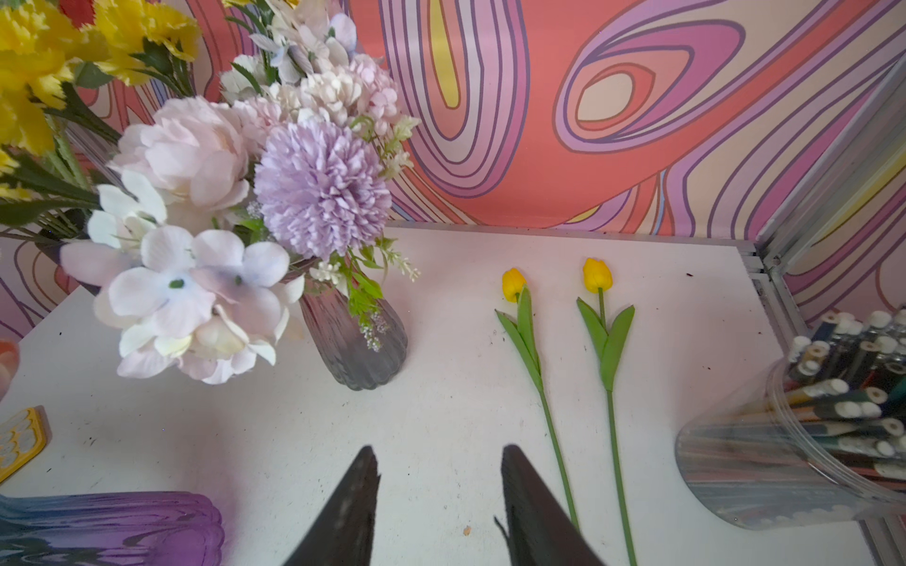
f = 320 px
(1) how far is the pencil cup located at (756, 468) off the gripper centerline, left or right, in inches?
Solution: 8.8 in right
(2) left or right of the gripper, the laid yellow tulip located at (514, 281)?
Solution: right
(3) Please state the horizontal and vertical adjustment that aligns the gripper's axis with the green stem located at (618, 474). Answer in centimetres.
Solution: 17.3 cm right, then 20.4 cm down
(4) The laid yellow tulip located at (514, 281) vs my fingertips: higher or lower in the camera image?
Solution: higher
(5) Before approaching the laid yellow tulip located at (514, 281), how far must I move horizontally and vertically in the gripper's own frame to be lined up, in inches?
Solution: 4.1 in right, then 4.3 in down
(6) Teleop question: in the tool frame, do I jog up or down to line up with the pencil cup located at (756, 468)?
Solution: down
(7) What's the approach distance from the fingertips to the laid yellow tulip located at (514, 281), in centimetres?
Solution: 33.3 cm
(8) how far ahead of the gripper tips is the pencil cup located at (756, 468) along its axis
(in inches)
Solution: 3.3 in
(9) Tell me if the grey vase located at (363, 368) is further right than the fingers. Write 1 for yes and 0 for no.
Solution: 0
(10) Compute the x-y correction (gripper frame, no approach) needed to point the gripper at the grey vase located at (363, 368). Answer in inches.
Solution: 3.4 in left, then 6.0 in down
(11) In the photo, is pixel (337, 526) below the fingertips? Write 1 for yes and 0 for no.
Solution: 1
